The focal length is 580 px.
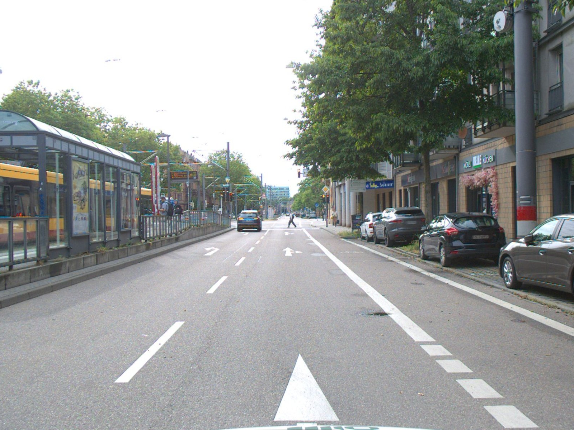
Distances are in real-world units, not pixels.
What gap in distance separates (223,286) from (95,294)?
100 inches

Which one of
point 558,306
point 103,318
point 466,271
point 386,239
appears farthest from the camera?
point 386,239

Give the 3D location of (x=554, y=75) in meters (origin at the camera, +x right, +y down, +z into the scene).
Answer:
(9.44, -4.71, 20.16)

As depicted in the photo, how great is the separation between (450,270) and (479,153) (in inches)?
540

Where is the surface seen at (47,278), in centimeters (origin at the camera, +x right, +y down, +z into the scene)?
(-481, 123, 1178)

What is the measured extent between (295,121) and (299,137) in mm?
1873

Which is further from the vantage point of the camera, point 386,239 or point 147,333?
point 386,239

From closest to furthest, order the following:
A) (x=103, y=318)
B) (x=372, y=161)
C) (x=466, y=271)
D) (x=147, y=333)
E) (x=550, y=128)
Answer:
1. (x=147, y=333)
2. (x=103, y=318)
3. (x=466, y=271)
4. (x=550, y=128)
5. (x=372, y=161)

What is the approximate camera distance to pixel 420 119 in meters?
20.3

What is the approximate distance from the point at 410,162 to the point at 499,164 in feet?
47.8

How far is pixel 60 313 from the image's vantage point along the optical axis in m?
8.73

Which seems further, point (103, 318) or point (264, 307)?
point (264, 307)

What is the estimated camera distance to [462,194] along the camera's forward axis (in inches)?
1181

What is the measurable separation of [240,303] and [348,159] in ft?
81.0

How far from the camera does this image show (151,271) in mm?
14749

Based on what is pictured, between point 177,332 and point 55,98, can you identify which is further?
point 55,98

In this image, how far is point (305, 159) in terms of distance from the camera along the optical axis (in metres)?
35.1

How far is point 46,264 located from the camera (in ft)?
39.9

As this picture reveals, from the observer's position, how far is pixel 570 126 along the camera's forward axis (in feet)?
60.8

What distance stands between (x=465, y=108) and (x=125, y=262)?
13238mm

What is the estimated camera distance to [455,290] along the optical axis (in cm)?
1130

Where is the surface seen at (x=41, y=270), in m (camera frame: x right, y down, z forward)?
(-4.94, 1.07, 11.79)

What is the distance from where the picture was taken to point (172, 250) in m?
22.9
